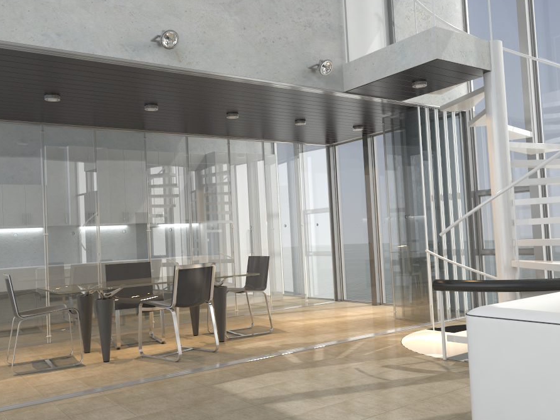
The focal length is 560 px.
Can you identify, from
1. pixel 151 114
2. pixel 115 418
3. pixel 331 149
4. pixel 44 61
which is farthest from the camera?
pixel 331 149

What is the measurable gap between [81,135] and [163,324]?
107 inches

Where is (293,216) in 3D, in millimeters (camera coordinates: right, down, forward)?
(218, 102, 9044)

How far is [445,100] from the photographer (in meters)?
7.15

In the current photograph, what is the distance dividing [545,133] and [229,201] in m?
4.33

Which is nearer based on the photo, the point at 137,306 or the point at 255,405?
the point at 255,405

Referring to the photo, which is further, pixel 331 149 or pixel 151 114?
pixel 331 149

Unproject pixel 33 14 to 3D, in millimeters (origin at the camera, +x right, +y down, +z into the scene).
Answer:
(-1891, -1503, 4261)

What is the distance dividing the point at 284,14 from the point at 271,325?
11.6 ft

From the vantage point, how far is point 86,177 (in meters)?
7.17

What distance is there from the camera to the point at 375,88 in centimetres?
602

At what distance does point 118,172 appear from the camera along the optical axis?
7402mm

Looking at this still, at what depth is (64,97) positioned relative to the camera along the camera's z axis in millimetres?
5738

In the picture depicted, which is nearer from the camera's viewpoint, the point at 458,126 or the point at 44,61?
the point at 44,61

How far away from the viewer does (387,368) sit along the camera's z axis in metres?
4.65

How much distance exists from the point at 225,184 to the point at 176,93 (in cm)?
268

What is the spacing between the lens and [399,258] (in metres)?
7.22

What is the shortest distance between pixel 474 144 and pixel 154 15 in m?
4.55

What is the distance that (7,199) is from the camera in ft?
21.6

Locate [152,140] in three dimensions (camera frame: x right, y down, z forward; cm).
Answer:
(-177, -95, 769)

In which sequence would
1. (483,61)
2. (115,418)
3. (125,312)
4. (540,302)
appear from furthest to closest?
(125,312), (483,61), (115,418), (540,302)

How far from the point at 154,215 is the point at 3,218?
6.17 ft

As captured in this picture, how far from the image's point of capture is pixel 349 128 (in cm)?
822
